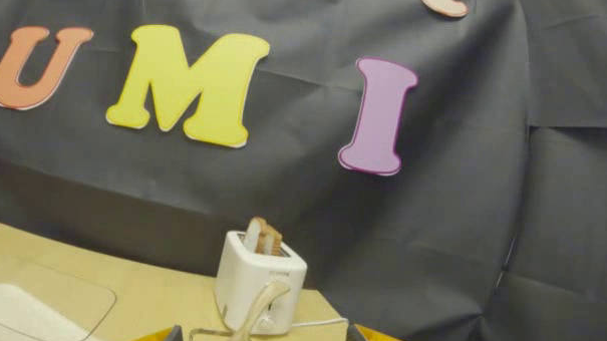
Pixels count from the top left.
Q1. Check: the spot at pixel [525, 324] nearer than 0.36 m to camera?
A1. No.

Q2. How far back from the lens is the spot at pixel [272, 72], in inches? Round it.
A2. The depth is 30 in.

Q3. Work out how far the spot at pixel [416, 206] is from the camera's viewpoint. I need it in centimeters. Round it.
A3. 76 cm or so.

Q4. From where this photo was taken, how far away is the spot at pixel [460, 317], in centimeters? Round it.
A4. Looks like 73 cm.

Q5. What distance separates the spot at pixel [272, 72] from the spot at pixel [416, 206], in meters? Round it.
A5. approx 0.49 m

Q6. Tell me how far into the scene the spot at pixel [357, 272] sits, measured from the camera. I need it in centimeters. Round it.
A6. Close to 77 cm.

